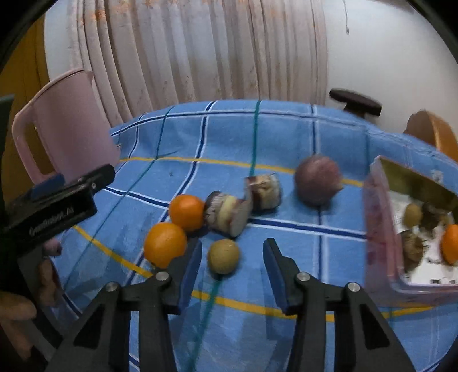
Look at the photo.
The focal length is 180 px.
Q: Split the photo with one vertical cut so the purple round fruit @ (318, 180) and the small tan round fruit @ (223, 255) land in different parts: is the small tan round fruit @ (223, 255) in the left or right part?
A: left
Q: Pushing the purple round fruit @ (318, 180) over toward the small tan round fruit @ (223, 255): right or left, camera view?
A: left
